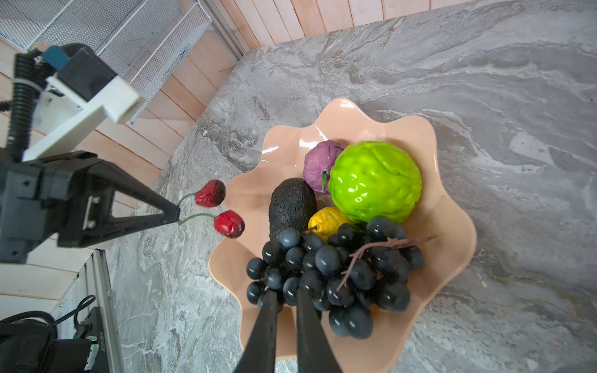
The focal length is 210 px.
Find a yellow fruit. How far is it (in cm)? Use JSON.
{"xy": [328, 219], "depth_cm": 19.6}
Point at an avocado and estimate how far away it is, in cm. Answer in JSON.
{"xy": [293, 205], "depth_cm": 22.7}
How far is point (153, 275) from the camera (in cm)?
39.9
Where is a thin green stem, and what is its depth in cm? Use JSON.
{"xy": [202, 214], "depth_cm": 40.3}
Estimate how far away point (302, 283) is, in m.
0.14
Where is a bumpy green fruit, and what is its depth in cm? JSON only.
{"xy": [376, 183], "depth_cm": 15.9}
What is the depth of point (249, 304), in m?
0.21
